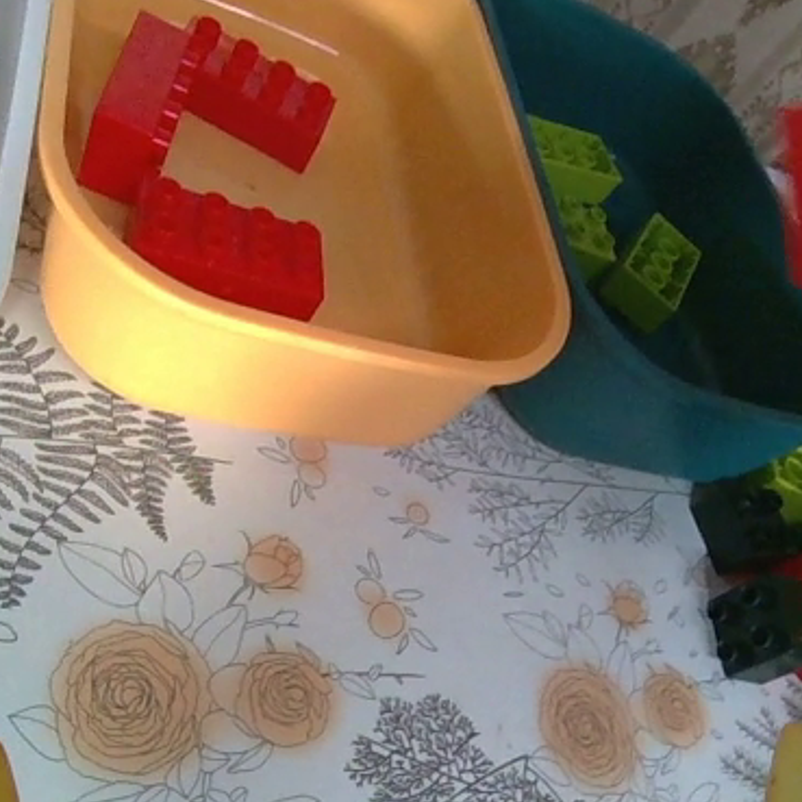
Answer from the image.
Operator: If a conveyor moved the green lego @ 644,287 sideways until it reached the gripper, would it carry the green lego @ 644,287 right or left in the camera image?
Robot: Left
Operator: Going to the green lego @ 644,287 and then back again, does the gripper move rightward first, in the camera's view?
Robot: Yes
